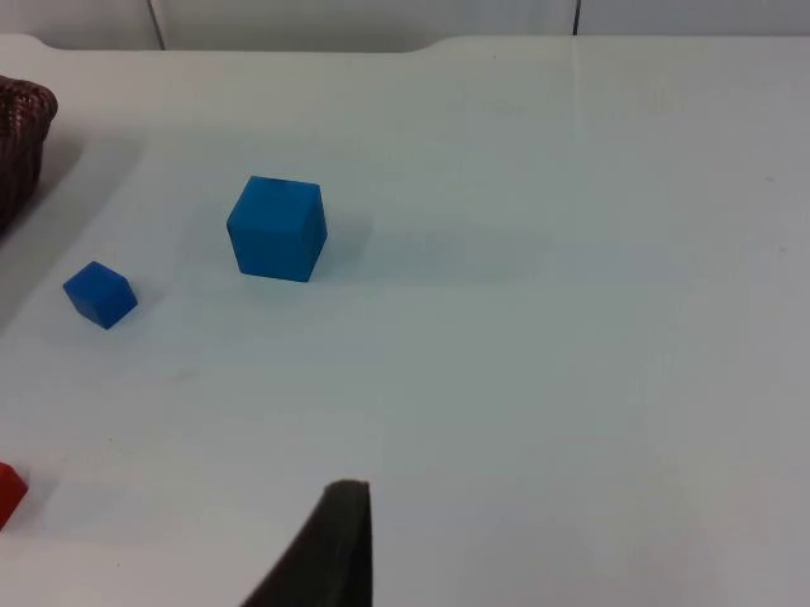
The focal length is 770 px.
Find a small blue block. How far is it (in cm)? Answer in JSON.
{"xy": [100, 295], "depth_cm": 49.7}
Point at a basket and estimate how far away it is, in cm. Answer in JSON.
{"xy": [25, 127], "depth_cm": 53.7}
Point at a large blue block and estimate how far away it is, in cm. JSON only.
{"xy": [276, 228], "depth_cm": 49.8}
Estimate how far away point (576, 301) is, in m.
0.51
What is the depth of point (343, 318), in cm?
51.2
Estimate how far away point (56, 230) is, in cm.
57.9
